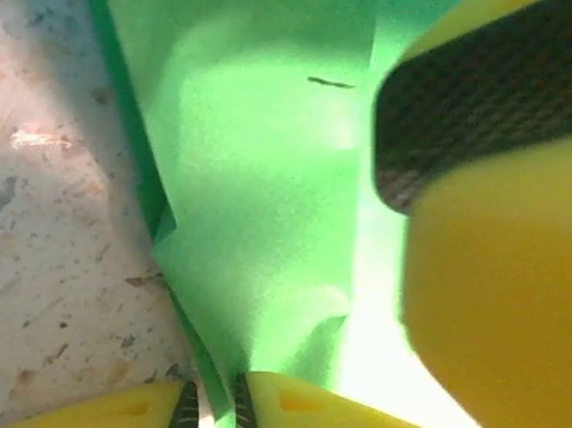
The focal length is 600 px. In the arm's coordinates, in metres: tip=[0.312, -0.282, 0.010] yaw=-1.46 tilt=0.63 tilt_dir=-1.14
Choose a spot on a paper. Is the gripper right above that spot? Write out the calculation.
Paper: pixel (280, 119)
Spot straight below the gripper: (211, 399)
Offset right in the image ≈ 0.011 m
Offset up in the image ≈ 0.043 m
Image right, in the arm's axes = (cos(yaw), sin(yaw)) = (cos(-1.46), sin(-1.46)) = (0.111, -0.994)
Image up, in the arm's axes = (-sin(yaw), cos(yaw)) = (0.994, 0.111)
Move = offset right · image right + offset up · image up = 0.011 · (0.111, -0.994) + 0.043 · (0.994, 0.111) = (0.044, -0.006) m
Target = tip + move = (0.312, -0.282) + (0.044, -0.006) = (0.356, -0.288) m
Length of the move = √(0.044² + (-0.006)²) = 0.044 m
Lined up (within 0.02 m)? 0.044 ≥ 0.02, so no
